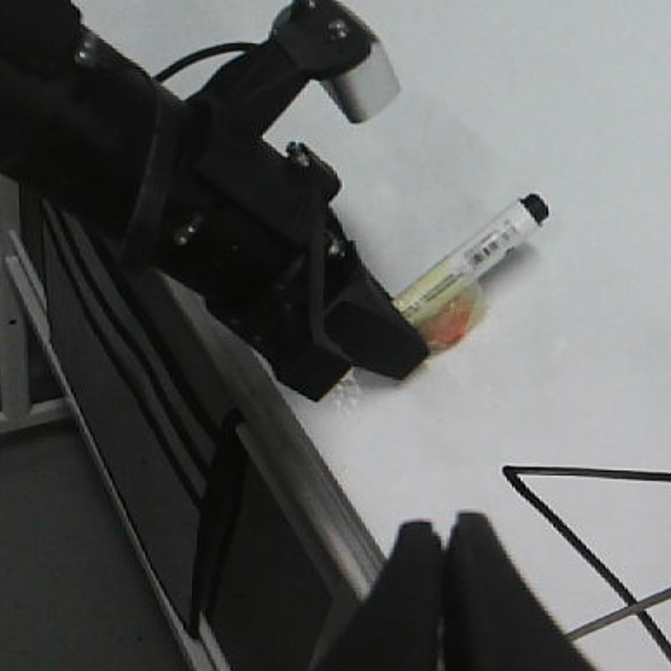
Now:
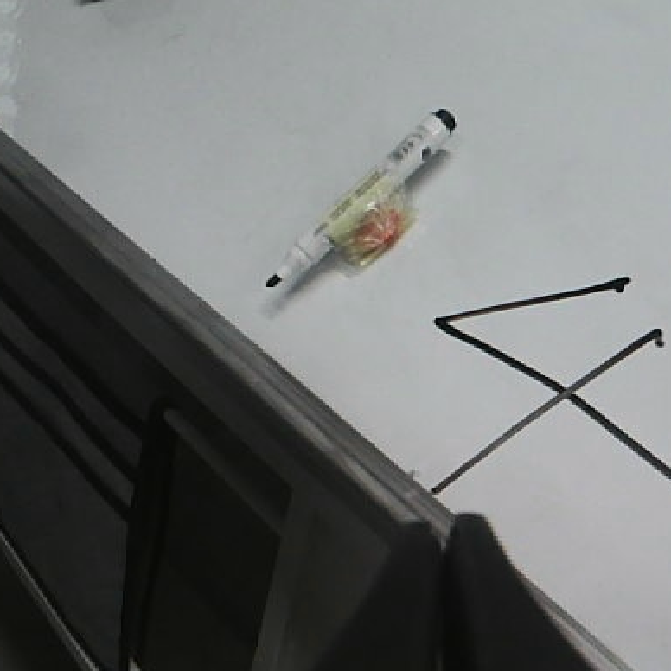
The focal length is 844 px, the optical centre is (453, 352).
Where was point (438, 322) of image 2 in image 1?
[506, 471]
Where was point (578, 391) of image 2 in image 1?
[650, 609]
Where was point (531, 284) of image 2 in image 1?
[619, 450]
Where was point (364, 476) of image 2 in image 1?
hidden
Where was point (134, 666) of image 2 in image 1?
[203, 620]
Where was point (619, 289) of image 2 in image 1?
out of view
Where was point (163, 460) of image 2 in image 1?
[232, 468]
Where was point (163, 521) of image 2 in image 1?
[232, 515]
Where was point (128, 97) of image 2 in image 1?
hidden
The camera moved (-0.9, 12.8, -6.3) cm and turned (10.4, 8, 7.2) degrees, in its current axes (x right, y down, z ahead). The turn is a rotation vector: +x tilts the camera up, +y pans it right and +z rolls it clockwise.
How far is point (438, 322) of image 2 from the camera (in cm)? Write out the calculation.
Match in image 1: (506, 471)
Lens distortion: small
Corrected for the turn = (506, 471) rotated by (-10.4, -8, -7.2) degrees = (413, 632)
Shift in y = 632 - 322 = 310 px
Pixels from centre = 632 - 352 = 280 px
Depth = (focal length * move down - pixels from centre * move ahead) / shift = (844 * 12.8 - 280 * (-6.3)) / 310 = (10803.2 - (-1764)) / 310 = 12567.2 / 310 = 40.5 cm
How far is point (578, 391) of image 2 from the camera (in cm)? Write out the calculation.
Match in image 1: (650, 609)
Lens distortion: small
Corrected for the turn = (650, 609) rotated by (-10.4, -8, -7.2) degrees = (580, 757)
Shift in y = 757 - 391 = 366 px
Pixels from centre = 757 - 352 = 405 px
Depth = (focal length * move down - pixels from centre * move ahead) / shift = (844 * 12.8 - 405 * (-6.3)) / 366 = (10803.2 - (-2551.5)) / 366 = 13354.7 / 366 = 36.5 cm
